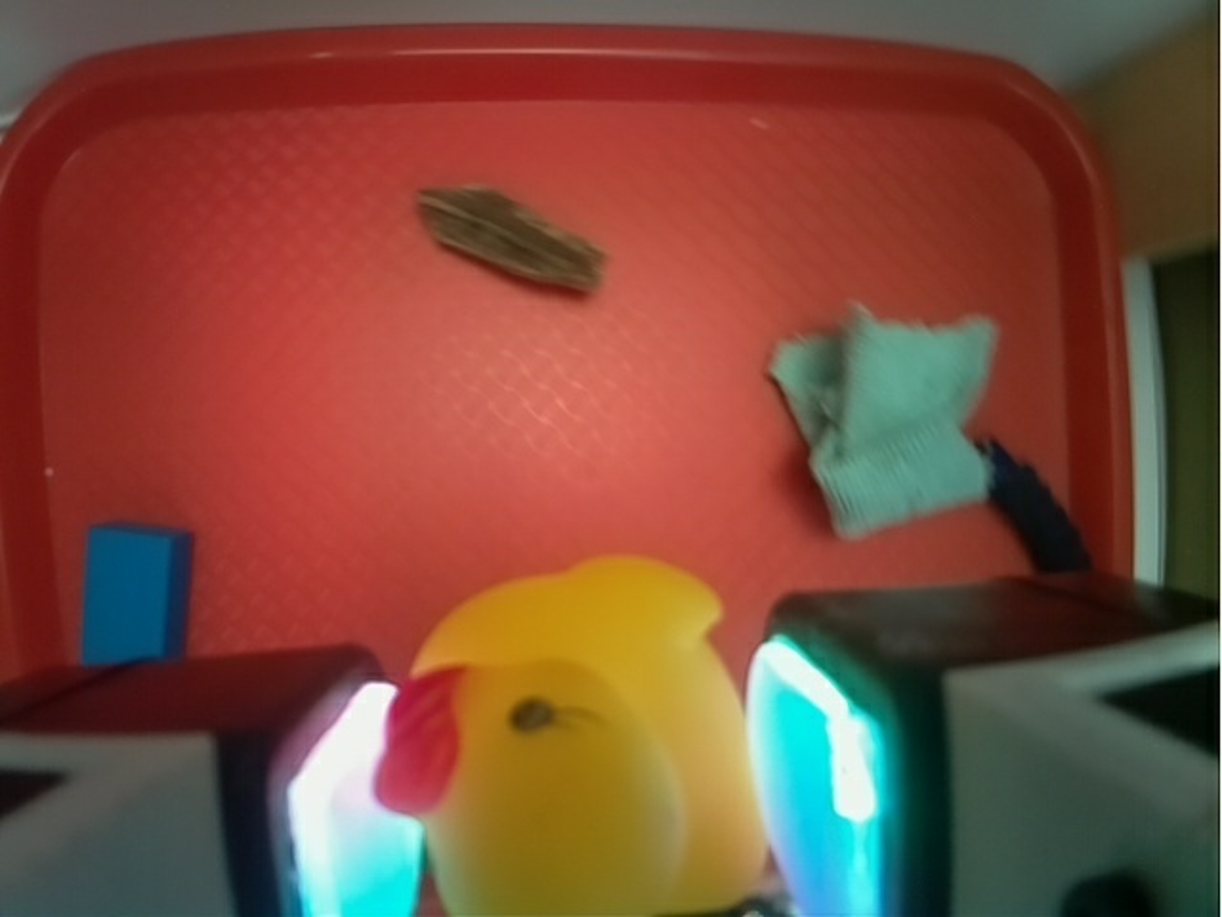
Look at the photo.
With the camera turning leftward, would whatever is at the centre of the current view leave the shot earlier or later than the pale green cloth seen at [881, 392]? Later
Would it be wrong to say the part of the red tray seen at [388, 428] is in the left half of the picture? No
